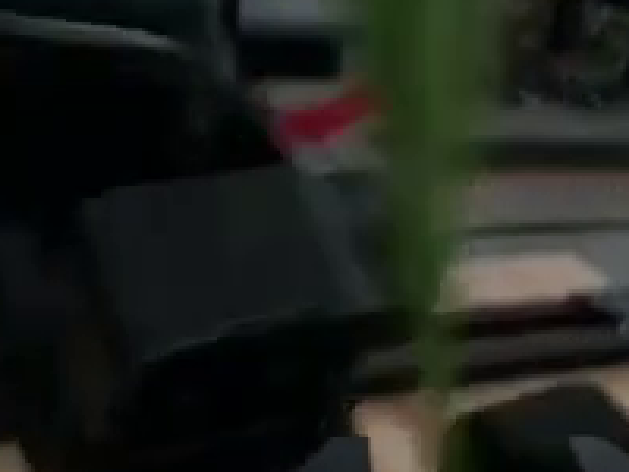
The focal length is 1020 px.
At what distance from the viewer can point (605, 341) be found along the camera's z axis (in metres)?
0.704

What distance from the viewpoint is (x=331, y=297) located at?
0.541 feet

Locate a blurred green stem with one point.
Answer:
(416, 111)

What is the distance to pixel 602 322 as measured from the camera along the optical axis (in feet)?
2.392

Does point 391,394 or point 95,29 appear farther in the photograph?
point 391,394

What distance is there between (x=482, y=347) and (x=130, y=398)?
534 mm

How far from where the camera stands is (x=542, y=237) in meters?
2.978

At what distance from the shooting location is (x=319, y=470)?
9.2 cm

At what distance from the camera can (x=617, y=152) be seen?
382.7 cm

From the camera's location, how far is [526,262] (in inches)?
31.73

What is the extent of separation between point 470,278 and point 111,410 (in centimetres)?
62.1

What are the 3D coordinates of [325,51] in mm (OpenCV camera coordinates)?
(12, -169, 962)

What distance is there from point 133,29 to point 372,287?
7.1 centimetres

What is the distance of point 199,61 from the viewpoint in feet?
0.659

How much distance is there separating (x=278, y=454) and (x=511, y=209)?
304.2cm

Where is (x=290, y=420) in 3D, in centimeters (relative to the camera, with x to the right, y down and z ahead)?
(-0.4, 3.2, 17.6)
